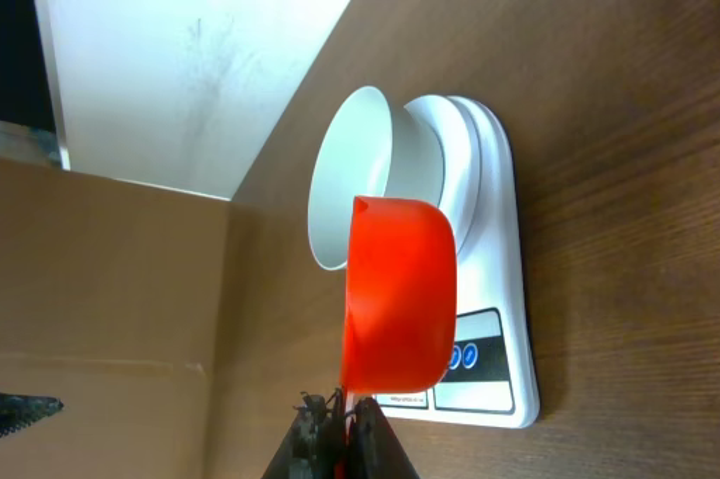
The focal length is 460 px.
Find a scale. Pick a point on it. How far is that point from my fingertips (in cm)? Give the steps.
Where the fingertips would meet: at (348, 419), depth ≈ 9.5 cm
Scale: at (483, 395), depth ≈ 25.2 cm
Ahead = object depth - fingertip depth = 25.2 - 9.5 = 15.7 cm
Right of the fingertips ≈ 7.4 cm
Down from the fingertips ≈ 4.5 cm
Straight-line distance = √(ahead² + right² + down²) = √(15.7² + 7.4² + 4.5²) = 17.9 cm
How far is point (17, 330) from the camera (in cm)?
88.4
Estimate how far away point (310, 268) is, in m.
0.569
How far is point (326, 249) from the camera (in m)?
0.325
